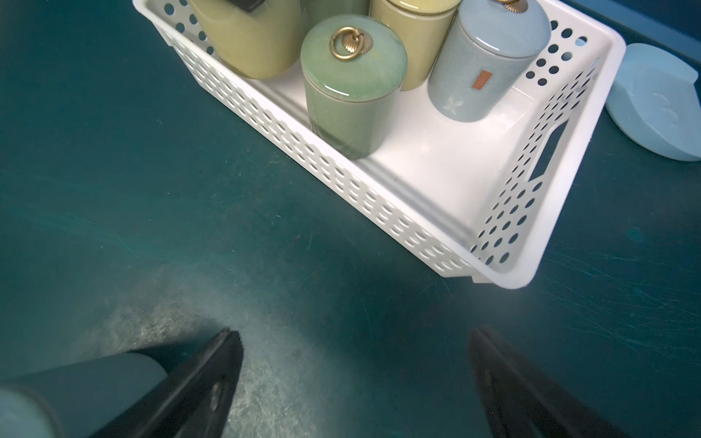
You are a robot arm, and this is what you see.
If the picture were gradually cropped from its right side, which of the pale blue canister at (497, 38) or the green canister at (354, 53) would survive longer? the green canister
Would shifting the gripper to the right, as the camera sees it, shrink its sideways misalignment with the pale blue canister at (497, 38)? yes
